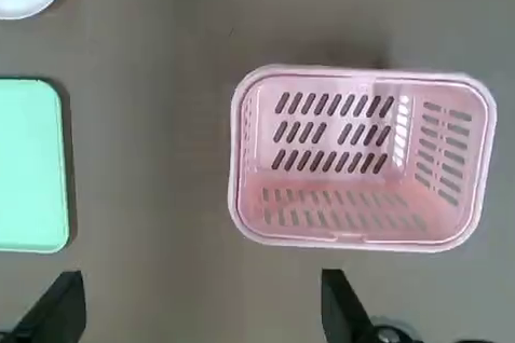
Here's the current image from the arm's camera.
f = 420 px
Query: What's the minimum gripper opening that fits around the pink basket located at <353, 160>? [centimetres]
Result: 27.2 cm
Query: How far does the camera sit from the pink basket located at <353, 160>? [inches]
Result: 23.5 in
